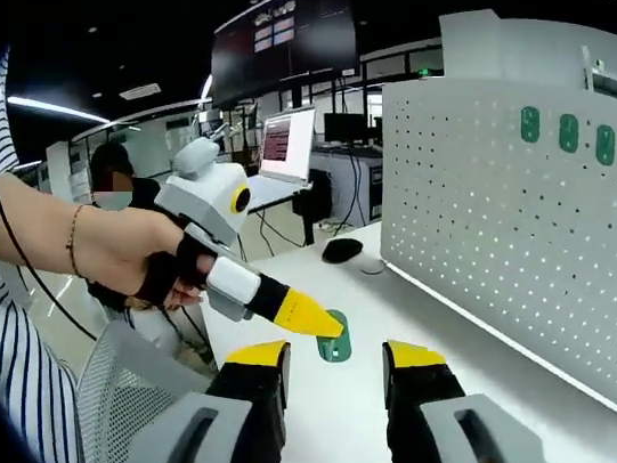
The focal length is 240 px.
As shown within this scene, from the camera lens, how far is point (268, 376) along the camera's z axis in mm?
72

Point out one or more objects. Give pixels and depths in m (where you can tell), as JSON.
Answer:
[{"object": "mouse", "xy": [342, 250], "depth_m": 0.561}, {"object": "green hook", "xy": [337, 340], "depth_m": 0.157}, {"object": "pegboard", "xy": [524, 224], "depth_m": 0.211}, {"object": "seated person", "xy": [113, 184]}, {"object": "monitor", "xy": [287, 144], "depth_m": 0.761}]

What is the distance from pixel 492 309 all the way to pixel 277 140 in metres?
0.801

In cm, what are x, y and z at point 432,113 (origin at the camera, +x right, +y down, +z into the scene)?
(18.3, -17.9, 29.6)

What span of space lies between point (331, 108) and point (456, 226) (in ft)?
17.505

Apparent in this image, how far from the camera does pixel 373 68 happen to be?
3.567m

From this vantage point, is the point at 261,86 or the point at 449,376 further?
the point at 261,86

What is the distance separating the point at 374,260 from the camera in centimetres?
52.4

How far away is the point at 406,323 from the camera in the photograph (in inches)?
13.57

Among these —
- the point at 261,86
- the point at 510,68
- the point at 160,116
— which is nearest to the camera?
the point at 261,86

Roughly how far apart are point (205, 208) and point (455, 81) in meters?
0.343

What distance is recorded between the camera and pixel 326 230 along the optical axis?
2.451 meters

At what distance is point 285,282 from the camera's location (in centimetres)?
48.5

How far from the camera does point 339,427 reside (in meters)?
0.206

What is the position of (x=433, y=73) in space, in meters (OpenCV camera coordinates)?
(1.789, -2.361, 2.641)

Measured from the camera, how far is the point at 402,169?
0.390 m

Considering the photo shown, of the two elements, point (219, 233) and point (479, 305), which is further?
point (479, 305)

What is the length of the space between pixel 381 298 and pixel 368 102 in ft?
14.887
